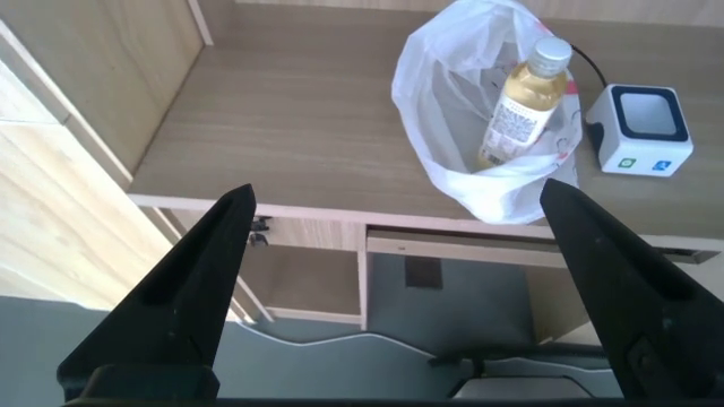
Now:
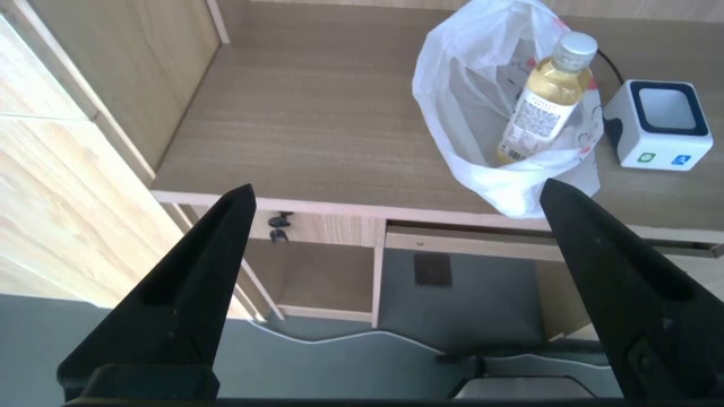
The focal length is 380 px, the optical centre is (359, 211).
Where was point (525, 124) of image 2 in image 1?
[503, 129]
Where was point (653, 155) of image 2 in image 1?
[633, 160]
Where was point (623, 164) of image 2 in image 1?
[604, 169]
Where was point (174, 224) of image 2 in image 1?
[155, 227]
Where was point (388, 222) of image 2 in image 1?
[368, 226]
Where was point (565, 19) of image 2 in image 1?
[546, 23]
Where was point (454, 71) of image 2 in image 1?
[437, 74]
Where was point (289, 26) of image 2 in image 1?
[273, 28]
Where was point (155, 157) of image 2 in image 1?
[133, 161]
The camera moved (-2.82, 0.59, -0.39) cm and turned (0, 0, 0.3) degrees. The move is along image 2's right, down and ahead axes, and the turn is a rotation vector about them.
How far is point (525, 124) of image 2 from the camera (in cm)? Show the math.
Match in image 1: (503, 129)
Lens distortion: small
With the camera's turn undone = (503, 129) rotated by (0, 0, -0.3) degrees = (503, 128)
Disparity in x = 503 - 525 = -22 px
Pixels from centre = 503 - 359 = 144 px
Depth = (focal length * move right - pixels from centre * move ahead) / disparity = (380 * (-2.82) - 144 * (-0.39)) / (-22) = (-1071.6 - (-56.16)) / (-22) = -1015.44 / (-22) = 46.2 cm
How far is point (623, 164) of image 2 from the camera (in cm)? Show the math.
Match in image 1: (604, 169)
Lens distortion: small
With the camera's turn undone = (604, 169) rotated by (0, 0, -0.3) degrees = (604, 168)
Disparity in x = 604 - 623 = -19 px
Pixels from centre = 604 - 359 = 245 px
Depth = (focal length * move right - pixels from centre * move ahead) / disparity = (380 * (-2.82) - 245 * (-0.39)) / (-19) = (-1071.6 - (-95.55)) / (-19) = -976.05 / (-19) = 51.4 cm
